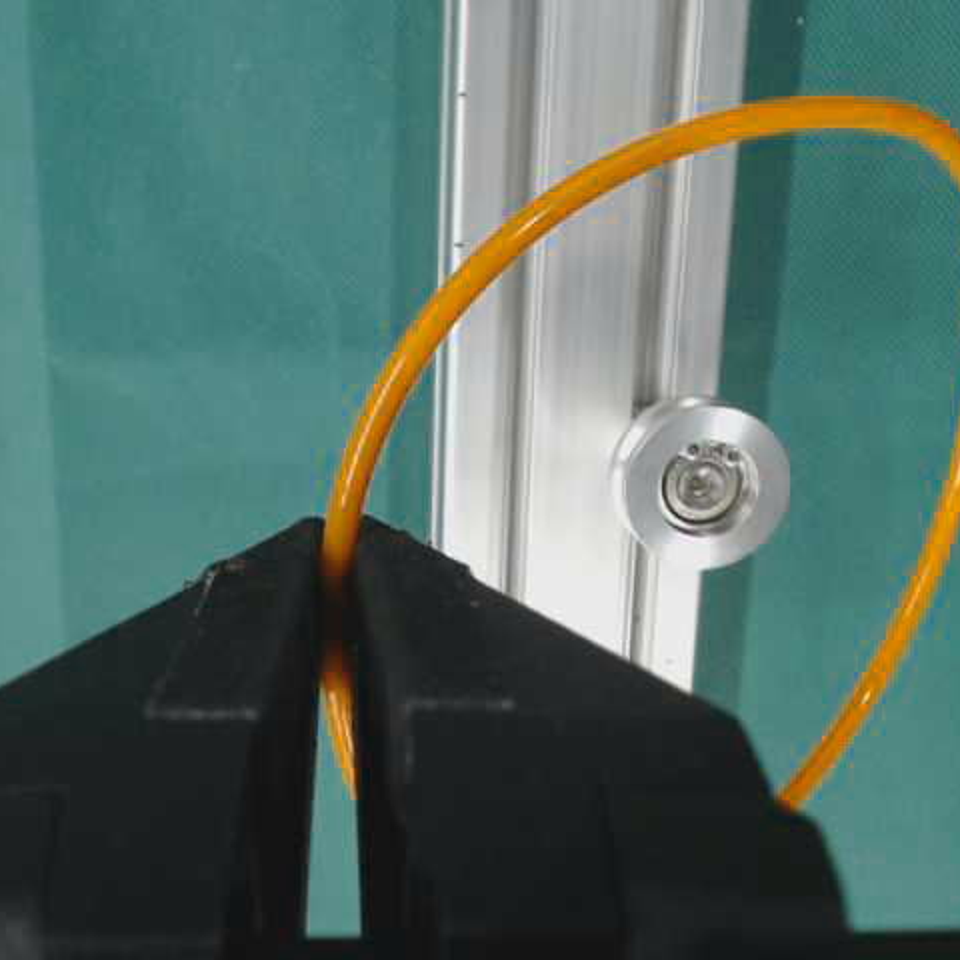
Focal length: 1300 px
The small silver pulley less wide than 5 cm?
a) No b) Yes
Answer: b
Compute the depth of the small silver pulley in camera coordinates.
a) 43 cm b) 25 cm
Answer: b
